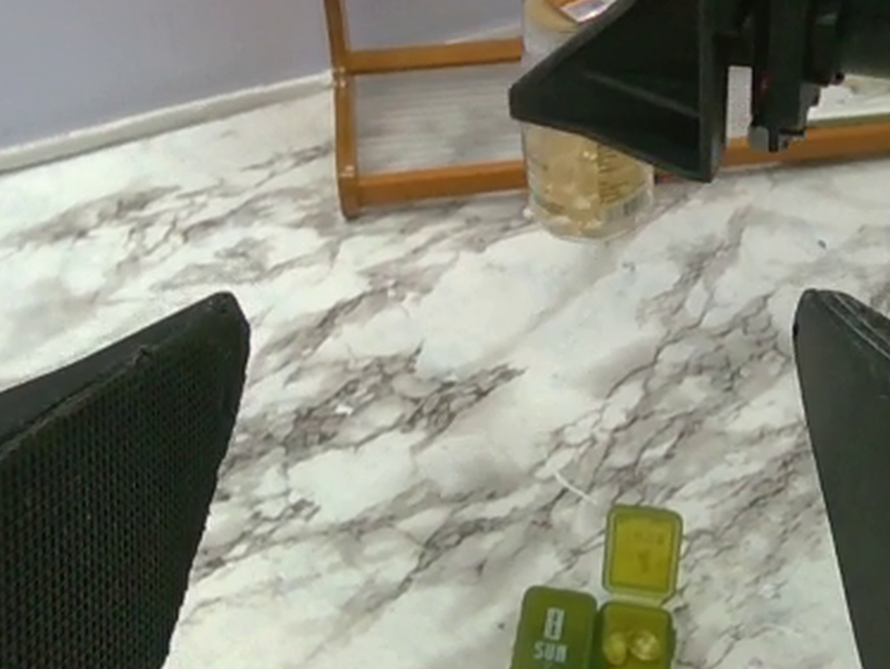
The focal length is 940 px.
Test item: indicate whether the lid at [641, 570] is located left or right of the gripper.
Right
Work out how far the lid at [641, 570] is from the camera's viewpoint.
35.7 centimetres
